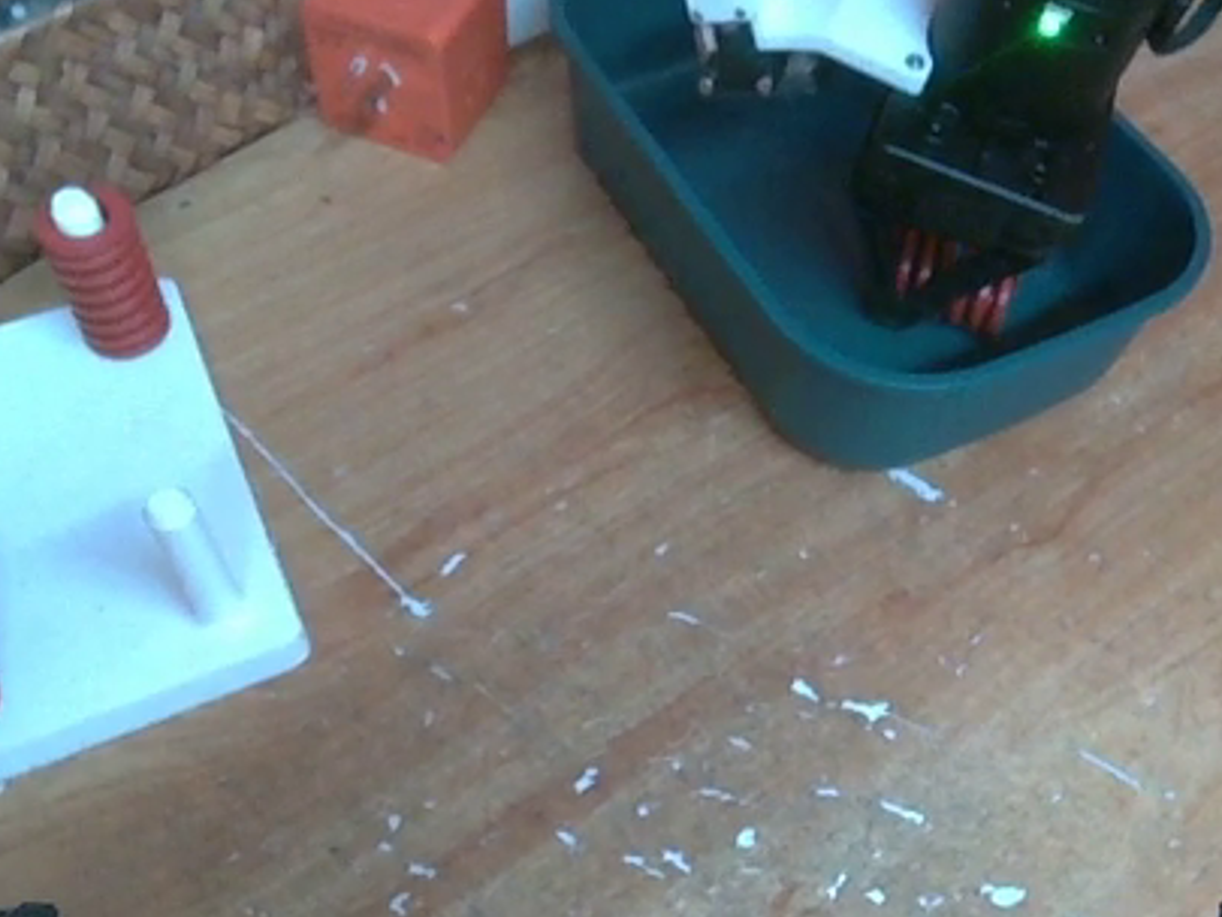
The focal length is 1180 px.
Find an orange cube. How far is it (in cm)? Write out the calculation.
Position in the image: (402, 19)
Endpoints: (302, 3), (505, 71)
Size in the image = √((505 - 302)² + (71 - 3)²) = 214 px
Real size ≈ 8.6 cm
Distance from the camera = focal length · real size / size in the image = 1180 · 8.6 / 214 = 47.4 cm
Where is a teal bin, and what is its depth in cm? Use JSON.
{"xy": [731, 185], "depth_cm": 47.6}
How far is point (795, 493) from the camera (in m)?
0.404
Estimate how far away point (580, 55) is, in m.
0.417
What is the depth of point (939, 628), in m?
0.379
